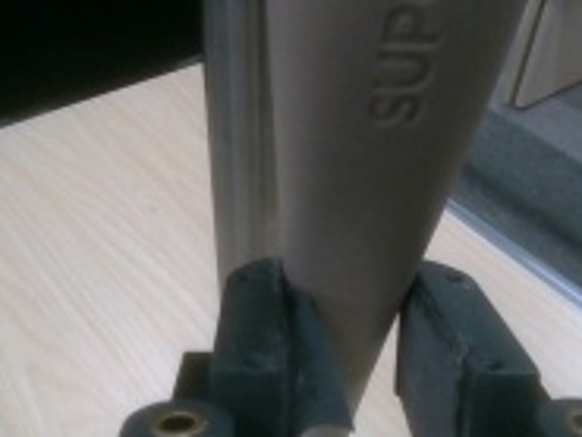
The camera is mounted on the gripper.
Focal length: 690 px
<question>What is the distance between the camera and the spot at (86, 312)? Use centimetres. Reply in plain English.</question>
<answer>The distance from the camera to the spot at (86, 312) is 48 centimetres.</answer>
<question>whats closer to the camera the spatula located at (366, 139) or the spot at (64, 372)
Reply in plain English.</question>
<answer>Of the spatula located at (366, 139) and the spot at (64, 372), nearest the camera position is the spatula located at (366, 139).</answer>
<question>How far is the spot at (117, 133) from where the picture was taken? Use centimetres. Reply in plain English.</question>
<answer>Relative to the camera, the spot at (117, 133) sits at a depth of 64 centimetres.</answer>
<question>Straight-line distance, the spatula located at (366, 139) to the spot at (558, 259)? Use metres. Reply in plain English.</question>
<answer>A string stretched from the spatula located at (366, 139) to the spot at (558, 259) would measure 1.49 metres.</answer>
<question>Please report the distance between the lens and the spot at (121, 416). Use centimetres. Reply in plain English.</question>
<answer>Measured from the camera, the spot at (121, 416) is 42 centimetres away.</answer>
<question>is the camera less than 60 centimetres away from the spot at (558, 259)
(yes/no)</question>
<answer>No.</answer>
